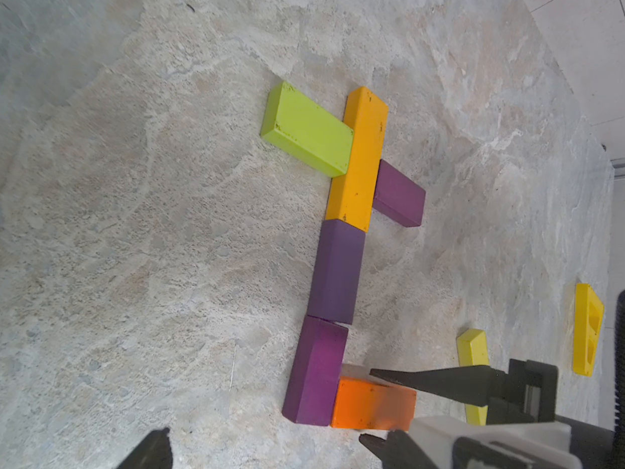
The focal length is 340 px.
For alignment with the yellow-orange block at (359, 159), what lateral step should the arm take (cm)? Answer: Right 5.3 cm
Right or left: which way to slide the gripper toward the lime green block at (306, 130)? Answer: Right
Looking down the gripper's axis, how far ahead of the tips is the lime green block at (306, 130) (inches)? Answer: ~5.7 in
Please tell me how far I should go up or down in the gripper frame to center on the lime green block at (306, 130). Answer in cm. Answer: Up 5.7 cm
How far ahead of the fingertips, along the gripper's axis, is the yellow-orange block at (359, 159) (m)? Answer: ~0.165 m
